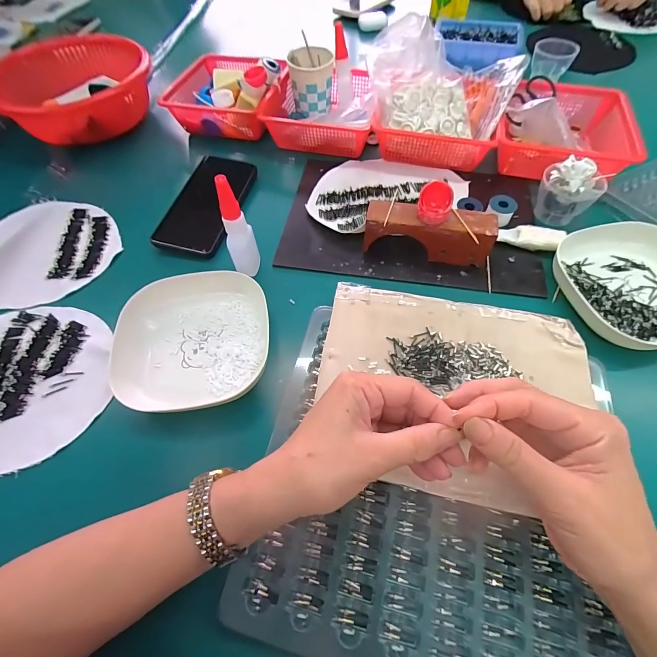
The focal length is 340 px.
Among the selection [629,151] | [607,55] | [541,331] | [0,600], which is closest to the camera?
[0,600]

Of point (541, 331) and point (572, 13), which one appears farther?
point (572, 13)

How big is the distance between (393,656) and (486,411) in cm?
16.3

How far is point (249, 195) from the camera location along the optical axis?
1.567ft

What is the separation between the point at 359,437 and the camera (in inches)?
7.98

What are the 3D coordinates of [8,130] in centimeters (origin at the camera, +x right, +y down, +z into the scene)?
(-49.2, -30.4, 52.3)

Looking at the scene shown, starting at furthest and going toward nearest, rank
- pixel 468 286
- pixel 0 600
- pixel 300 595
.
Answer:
pixel 468 286, pixel 300 595, pixel 0 600

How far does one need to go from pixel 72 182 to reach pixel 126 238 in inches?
6.25

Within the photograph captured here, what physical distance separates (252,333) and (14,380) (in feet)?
0.764

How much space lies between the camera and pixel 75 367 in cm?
33.5

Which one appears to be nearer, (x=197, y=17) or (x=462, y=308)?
(x=462, y=308)

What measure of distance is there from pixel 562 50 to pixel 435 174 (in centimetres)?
34.7

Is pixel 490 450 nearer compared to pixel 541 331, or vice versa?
pixel 490 450

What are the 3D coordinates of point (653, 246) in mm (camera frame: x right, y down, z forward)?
(350, -89, 367)

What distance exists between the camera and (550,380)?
11.44 inches

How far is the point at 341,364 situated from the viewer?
30.1 cm

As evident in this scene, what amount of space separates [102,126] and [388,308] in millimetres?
488

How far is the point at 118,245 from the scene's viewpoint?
1.358 ft

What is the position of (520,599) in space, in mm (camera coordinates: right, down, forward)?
(129, 181, 228)

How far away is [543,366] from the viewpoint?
29.6 cm

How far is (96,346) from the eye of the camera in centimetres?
34.3

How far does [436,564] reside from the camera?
239 mm

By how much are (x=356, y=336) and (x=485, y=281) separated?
0.534ft
